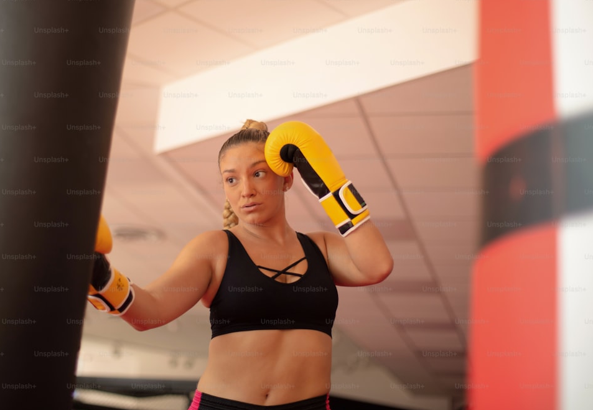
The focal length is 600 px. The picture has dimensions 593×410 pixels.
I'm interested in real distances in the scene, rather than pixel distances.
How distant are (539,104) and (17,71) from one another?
83cm

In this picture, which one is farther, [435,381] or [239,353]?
[435,381]

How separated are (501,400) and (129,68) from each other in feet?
8.54

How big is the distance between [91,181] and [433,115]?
2.26m

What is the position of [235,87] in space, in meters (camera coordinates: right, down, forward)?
(-0.30, -0.58, 2.97)

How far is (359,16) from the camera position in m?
2.62

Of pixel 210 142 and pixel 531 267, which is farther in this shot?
pixel 210 142

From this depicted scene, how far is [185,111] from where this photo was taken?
3237mm

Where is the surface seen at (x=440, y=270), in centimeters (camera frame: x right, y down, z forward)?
(124, 56, 519)

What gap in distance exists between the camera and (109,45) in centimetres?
106

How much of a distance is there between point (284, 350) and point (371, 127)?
2013 mm

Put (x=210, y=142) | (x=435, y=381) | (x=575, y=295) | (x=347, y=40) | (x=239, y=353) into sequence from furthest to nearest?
(x=435, y=381) > (x=210, y=142) > (x=347, y=40) > (x=239, y=353) > (x=575, y=295)

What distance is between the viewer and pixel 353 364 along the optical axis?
32.8 ft

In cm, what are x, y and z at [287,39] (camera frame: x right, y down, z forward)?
(-4, -77, 280)

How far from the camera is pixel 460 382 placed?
10062mm

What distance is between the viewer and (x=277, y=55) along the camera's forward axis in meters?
2.85

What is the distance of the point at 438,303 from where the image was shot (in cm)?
613

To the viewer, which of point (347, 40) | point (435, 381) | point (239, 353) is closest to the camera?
point (239, 353)

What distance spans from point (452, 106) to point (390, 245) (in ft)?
6.83

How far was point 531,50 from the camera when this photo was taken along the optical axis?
0.99 m

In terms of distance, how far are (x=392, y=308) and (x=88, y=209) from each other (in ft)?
18.4

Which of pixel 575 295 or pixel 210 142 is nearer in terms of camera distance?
pixel 575 295

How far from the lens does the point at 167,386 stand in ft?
8.89
